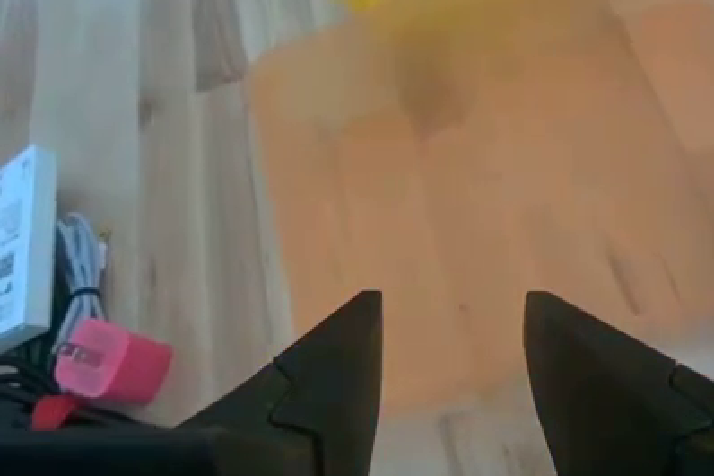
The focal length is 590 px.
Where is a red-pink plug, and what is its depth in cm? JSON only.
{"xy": [113, 363], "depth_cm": 27.7}
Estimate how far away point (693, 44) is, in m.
0.317
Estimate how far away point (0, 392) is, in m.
0.293
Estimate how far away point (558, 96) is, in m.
0.324
